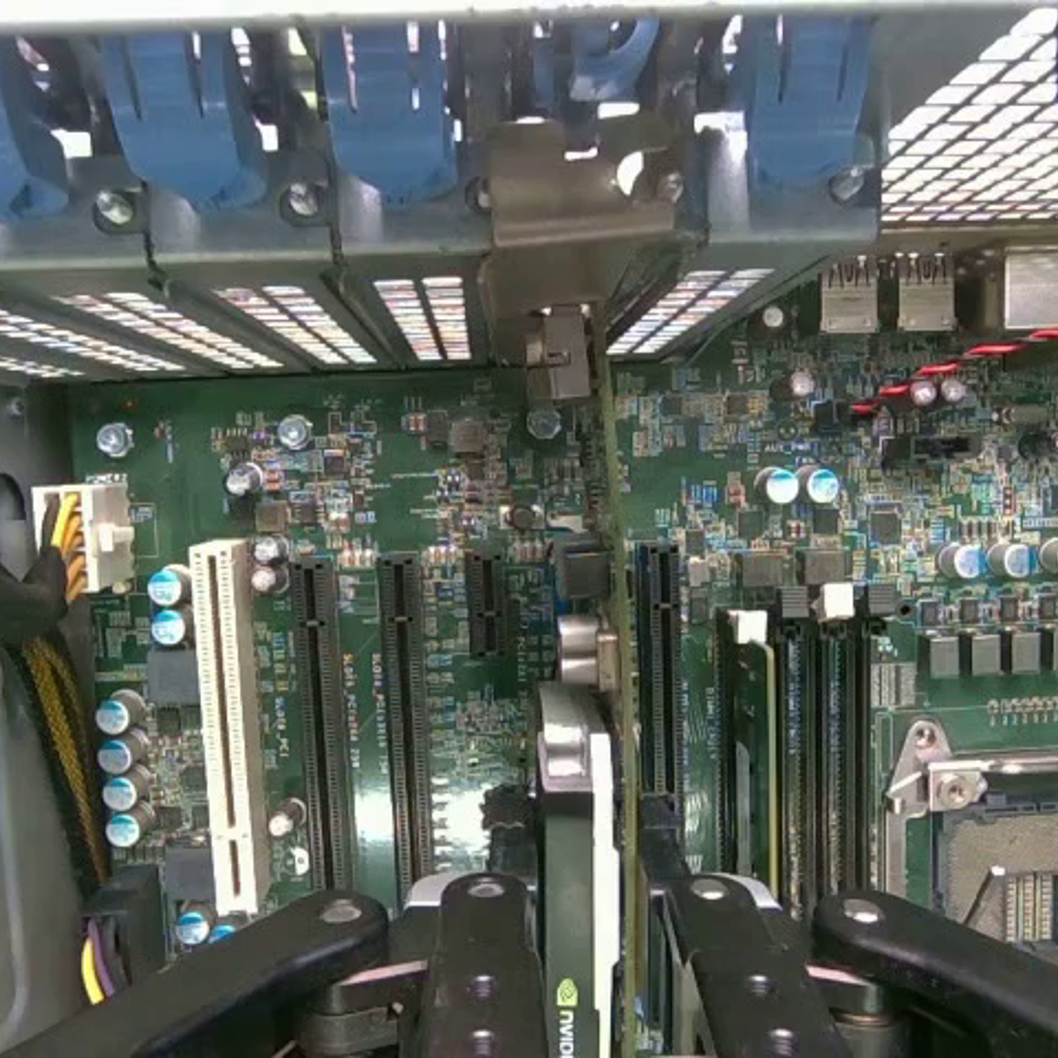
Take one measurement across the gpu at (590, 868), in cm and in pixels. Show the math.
Physical size ~ 1.1 cm
Edges: (542, 870), (617, 868)
Size in pixels = sqrt((617 - 542)**2 + (870 - 868)**2) = 75 px
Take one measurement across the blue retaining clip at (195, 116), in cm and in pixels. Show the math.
Physical size ~ 1.2 cm
Edges: (118, 135), (244, 104)
Size in pixels = sqrt((244 - 118)**2 + (135 - 104)**2) = 130 px
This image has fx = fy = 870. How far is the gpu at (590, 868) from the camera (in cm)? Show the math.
Depth = focal length * physical size / size in pixels = 870 * 1.1 / 75 = 12.8 cm
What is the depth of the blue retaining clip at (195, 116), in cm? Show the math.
Depth = focal length * physical size / size in pixels = 870 * 1.2 / 130 = 8.0 cm
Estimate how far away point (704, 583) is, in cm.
21.0
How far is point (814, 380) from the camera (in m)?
0.208
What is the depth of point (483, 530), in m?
0.207
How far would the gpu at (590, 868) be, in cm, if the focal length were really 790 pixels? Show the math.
Depth = focal length * physical size / size in pixels = 790 * 1.1 / 75 = 11.6 cm
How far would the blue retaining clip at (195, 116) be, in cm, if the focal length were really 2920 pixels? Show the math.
Depth = focal length * physical size / size in pixels = 2920 * 1.2 / 130 = 27.0 cm
